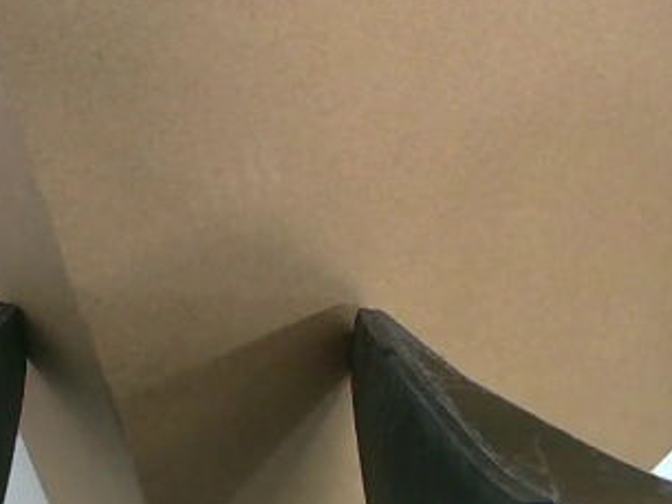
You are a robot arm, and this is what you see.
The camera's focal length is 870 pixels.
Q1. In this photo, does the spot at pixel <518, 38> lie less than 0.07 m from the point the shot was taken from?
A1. no

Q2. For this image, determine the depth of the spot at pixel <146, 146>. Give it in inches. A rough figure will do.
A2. 4 in

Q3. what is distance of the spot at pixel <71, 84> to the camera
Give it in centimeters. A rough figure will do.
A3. 10 cm

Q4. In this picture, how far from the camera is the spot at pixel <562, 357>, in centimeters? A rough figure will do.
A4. 19 cm

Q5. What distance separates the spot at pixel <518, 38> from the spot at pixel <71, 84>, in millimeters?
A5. 91 mm

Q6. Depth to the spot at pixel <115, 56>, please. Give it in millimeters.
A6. 108 mm

